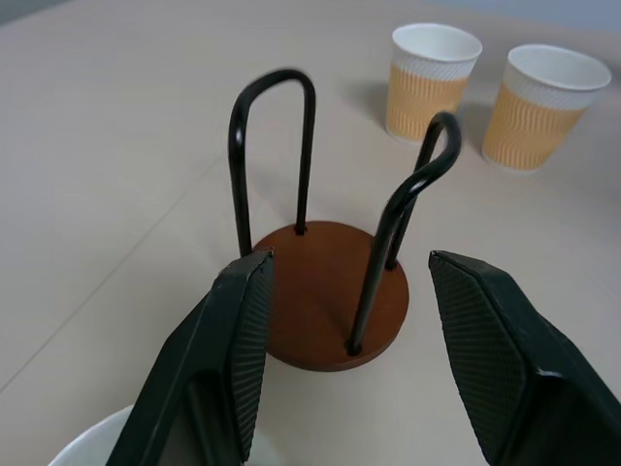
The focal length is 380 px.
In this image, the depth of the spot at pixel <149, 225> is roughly 10.7 inches.
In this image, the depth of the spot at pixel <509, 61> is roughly 11.1 inches.
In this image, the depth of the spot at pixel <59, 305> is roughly 9.0 inches.
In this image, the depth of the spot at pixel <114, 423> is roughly 4.3 inches.
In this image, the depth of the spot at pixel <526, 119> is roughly 11.4 inches.
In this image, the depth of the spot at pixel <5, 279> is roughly 9.4 inches.
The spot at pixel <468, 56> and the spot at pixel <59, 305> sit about 13.7 inches from each other.
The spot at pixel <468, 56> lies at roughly 12.2 inches from the camera.
